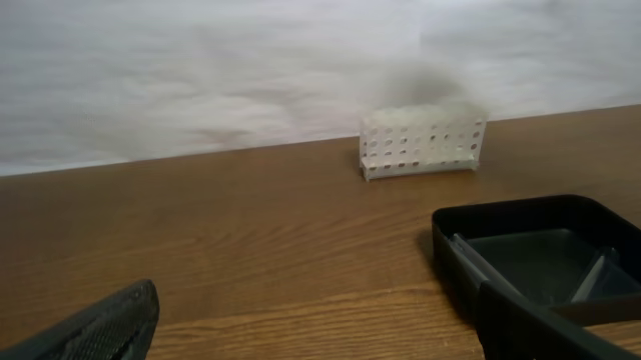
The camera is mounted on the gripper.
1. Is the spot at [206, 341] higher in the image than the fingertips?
no
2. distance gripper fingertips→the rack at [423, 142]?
roughly 42.2 centimetres
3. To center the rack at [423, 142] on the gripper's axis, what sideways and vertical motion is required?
right: 14.9 centimetres, down: 8.6 centimetres
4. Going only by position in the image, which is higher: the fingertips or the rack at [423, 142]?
the rack at [423, 142]
